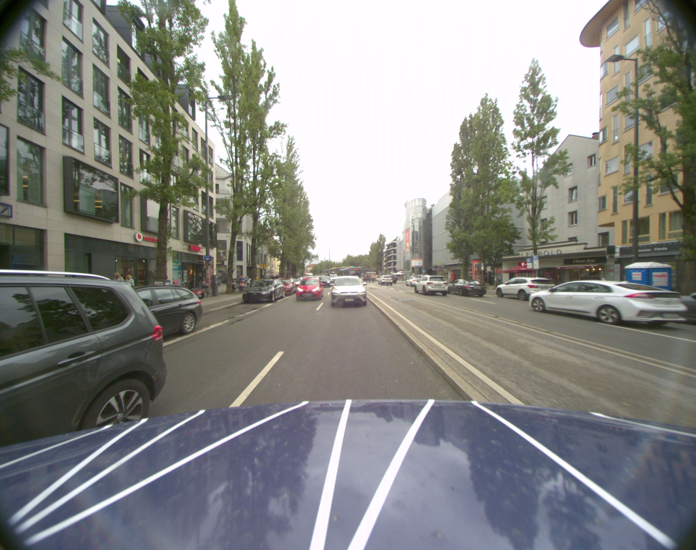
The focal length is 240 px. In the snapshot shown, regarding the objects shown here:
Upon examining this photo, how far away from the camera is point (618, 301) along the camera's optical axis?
7721 mm

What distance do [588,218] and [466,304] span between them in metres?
29.3

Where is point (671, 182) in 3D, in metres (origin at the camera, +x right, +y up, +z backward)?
(16.19, 4.78, -12.29)

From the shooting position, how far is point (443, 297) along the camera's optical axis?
18.8 m

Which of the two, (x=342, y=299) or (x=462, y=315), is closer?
(x=462, y=315)

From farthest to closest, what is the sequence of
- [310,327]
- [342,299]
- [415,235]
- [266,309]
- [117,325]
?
[415,235], [266,309], [342,299], [310,327], [117,325]

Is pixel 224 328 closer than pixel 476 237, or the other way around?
pixel 224 328

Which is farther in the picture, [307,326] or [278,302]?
[278,302]

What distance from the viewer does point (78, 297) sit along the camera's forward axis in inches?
86.6

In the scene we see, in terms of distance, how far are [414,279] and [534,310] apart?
24.4 metres

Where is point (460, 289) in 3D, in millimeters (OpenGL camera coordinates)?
(9034, -944, -19856)

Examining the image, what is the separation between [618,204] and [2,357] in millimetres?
32792

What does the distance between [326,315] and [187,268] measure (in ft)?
71.4

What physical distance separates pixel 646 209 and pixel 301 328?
27833 millimetres

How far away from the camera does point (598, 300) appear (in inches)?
326

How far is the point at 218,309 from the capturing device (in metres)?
12.6

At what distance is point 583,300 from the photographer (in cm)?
877

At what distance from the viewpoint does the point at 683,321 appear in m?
6.59

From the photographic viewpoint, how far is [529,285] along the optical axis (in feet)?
52.3

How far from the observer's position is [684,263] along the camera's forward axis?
1230 cm

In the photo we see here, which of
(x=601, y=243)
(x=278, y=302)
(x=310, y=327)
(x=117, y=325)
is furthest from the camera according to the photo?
(x=601, y=243)

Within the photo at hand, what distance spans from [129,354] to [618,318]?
11.9m

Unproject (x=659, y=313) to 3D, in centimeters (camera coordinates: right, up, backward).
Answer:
(857, -100, -676)
